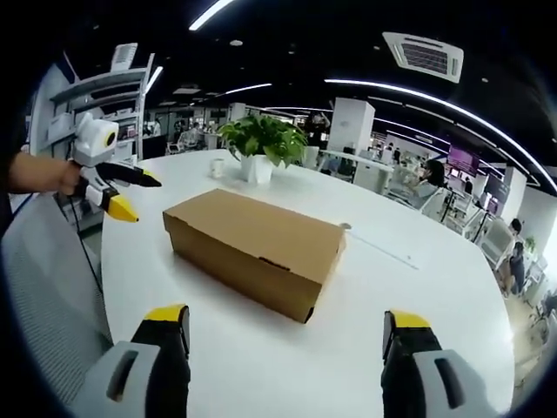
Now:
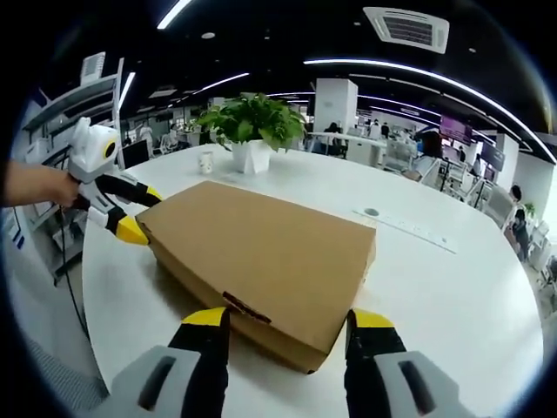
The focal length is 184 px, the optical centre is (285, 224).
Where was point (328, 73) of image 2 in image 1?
[347, 93]
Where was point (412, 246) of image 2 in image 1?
[373, 257]
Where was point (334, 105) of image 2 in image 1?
[350, 126]
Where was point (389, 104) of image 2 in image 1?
[404, 130]
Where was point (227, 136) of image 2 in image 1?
[237, 147]
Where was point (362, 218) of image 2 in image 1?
hidden
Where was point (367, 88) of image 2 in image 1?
[384, 112]
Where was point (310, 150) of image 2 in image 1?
[320, 167]
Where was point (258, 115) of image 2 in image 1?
[265, 133]
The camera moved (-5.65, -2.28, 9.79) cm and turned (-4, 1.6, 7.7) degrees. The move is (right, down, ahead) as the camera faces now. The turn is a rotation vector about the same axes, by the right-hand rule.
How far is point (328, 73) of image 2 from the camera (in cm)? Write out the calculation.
In image 1: (347, 93)
Lens distortion: too large to triangulate
Depth ≈ 370.1 cm
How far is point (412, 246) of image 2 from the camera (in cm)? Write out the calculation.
In image 1: (373, 257)
Lens distortion: too large to triangulate
Depth ≈ 31.5 cm
